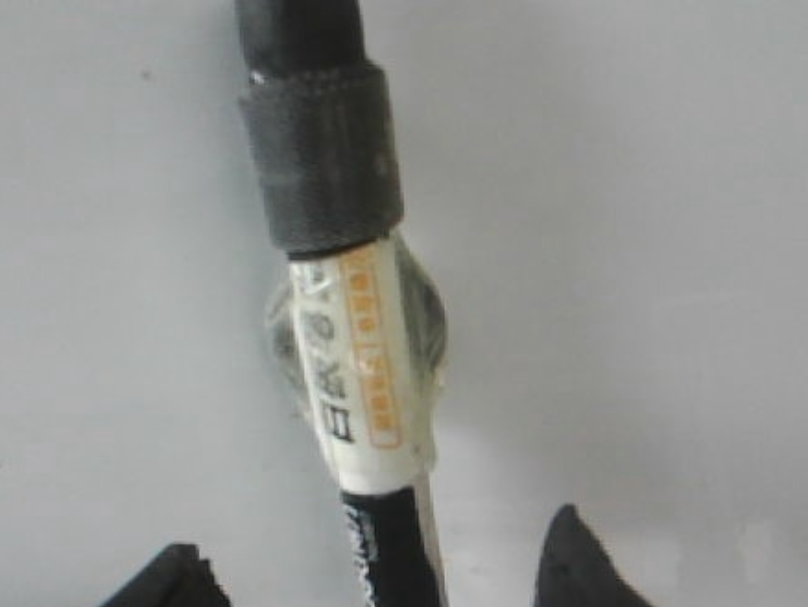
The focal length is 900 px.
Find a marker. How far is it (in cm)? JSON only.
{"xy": [356, 323], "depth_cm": 13.7}
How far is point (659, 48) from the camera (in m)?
0.14
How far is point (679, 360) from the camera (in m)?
0.17
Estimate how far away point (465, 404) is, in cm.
17.2
